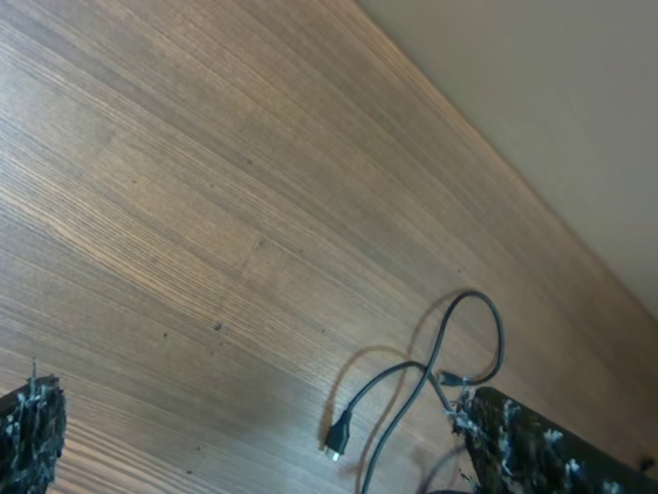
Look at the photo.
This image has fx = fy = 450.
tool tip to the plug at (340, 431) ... 0.422m.
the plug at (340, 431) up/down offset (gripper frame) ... Down by 0.315m.
